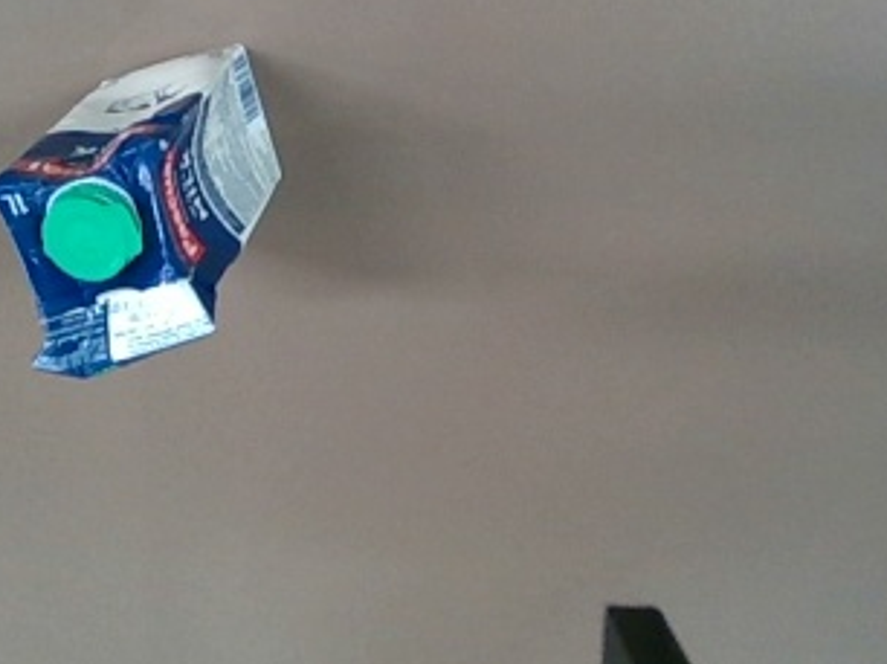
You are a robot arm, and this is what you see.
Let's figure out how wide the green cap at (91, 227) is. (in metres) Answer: 0.034 m.
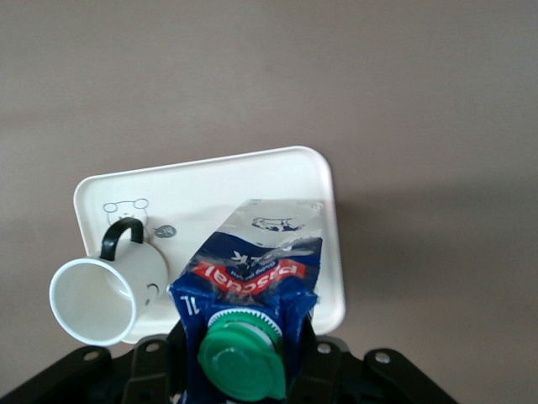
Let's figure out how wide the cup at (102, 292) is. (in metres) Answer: 0.077 m.
